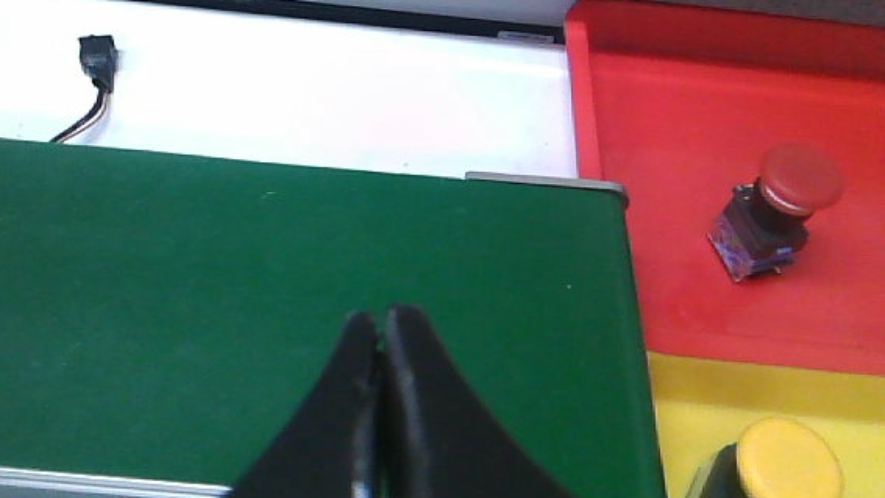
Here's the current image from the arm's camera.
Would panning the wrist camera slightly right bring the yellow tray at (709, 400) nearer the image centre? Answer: Yes.
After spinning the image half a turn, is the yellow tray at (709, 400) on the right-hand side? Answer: No.
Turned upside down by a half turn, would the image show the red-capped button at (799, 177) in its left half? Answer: Yes.
